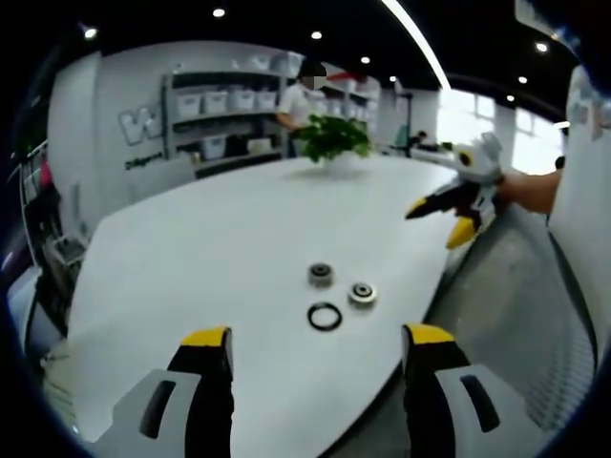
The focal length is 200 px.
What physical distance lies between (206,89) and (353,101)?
2.830 meters

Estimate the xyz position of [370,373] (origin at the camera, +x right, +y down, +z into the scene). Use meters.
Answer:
(0.068, 0.161, 0.188)

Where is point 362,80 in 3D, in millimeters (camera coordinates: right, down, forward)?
(1044, -3232, 3267)

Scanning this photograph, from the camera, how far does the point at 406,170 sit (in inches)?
45.56

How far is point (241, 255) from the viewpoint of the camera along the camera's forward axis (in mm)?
396

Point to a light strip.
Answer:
(421, 42)

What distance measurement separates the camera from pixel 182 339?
0.708 feet

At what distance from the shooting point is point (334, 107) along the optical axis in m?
3.089

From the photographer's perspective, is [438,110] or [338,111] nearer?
[338,111]

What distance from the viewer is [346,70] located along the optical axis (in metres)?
3.246

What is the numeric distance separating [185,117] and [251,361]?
215.4 centimetres

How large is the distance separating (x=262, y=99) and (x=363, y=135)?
1770 mm

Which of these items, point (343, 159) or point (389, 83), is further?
point (389, 83)

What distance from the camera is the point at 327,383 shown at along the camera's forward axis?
18.2 centimetres

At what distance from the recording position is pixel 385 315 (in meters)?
0.263

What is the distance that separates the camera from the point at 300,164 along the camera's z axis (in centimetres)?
122.2

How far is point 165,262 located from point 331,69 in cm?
426.0

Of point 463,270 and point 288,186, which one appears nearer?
point 463,270
